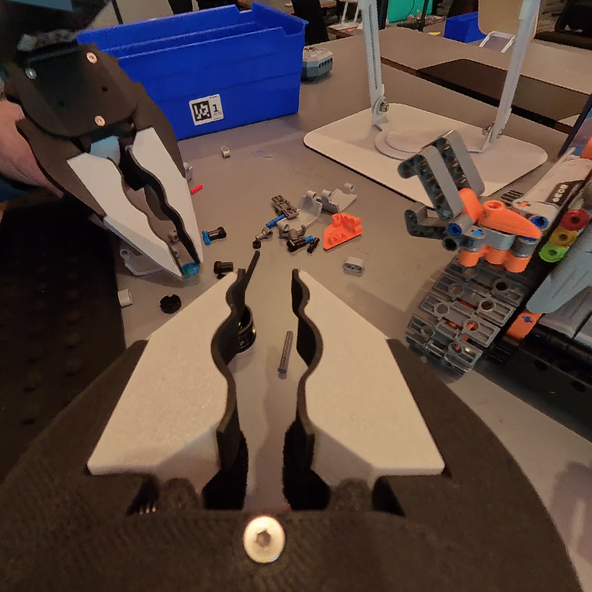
Distance of point column 147, row 287 from the lens?
269 millimeters
Tell me the distance between the camera and point column 315, row 291.
117 millimeters
What's the distance from my viewpoint to point column 589, row 164?
158 millimeters
What distance separates point column 113, row 162 from the camera?
225 millimeters
does the camera sit more than 100 millimeters from point column 133, row 128
Reply YES or NO.
YES
I need the actual distance from point column 54, row 61 to point column 133, row 128, not the on-screen one.
55 millimeters
is point column 54, row 121 closer than 400 millimeters to the camera
Reply YES or NO.
YES
